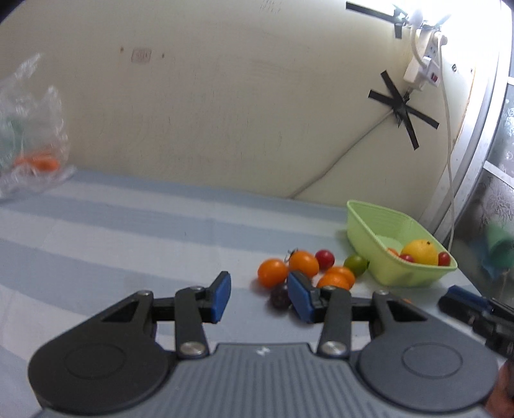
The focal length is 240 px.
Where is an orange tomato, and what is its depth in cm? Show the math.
Position in the image: (272, 272)
Endpoints: (257, 281), (285, 264)
Apparent size = √((285 − 257)² + (281 − 264)²) = 33 px
Physical size ≈ 3.3 cm
Depth = focal length × physical size ÷ apparent size = 240 × 3.3 ÷ 33 = 24.0 cm
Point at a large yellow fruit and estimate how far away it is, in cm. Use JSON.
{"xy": [420, 252], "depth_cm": 29.5}
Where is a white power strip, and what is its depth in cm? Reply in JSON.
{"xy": [422, 69], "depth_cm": 31.1}
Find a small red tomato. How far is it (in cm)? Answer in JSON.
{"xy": [325, 259], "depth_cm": 28.6}
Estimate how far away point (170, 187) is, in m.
0.388
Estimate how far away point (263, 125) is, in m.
0.402
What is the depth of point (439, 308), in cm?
27.0
